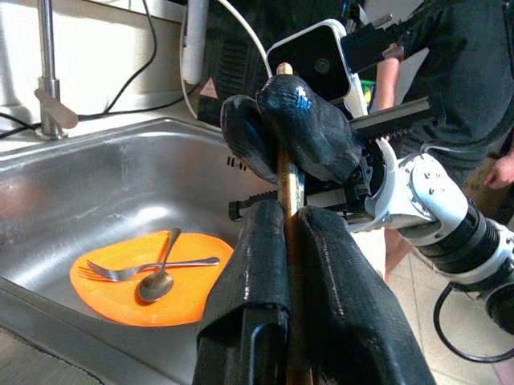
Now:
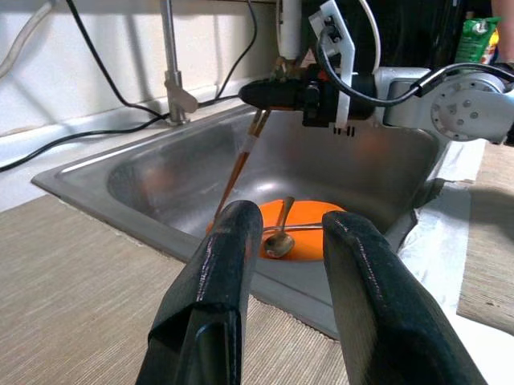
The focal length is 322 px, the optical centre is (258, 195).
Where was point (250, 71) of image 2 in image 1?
[147, 88]
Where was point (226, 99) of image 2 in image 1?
[117, 115]
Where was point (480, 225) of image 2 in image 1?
hidden
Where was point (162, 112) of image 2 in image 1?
[32, 121]
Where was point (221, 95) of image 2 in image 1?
[111, 110]
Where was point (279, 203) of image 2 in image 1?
[164, 234]
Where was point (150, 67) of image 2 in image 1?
[20, 67]
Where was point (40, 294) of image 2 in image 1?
out of view
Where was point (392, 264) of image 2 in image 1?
on the gripper
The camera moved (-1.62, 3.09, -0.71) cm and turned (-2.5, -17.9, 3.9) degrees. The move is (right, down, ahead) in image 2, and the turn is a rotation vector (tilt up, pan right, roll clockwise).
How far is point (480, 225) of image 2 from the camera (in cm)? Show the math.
Match in image 1: hidden, so can't triangulate
Estimated depth ≈ 27.7 cm
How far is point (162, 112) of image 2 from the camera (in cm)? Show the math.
Match in image 1: (32, 121)
Lens distortion: small
With the camera's turn undone = (32, 121) rotated by (2.5, 17.9, -3.9) degrees = (153, 128)
Disparity in y = 128 - 112 = 16 px
Pixels from centre = 128 - 195 = -67 px
Depth = (focal length × move down - pixels from centre × move ahead) / disparity = (322 × 3.09 - (-67) × (-0.71)) / 16 = (994.98 - 47.57) / 16 = 947.41 / 16 = 59.2 cm
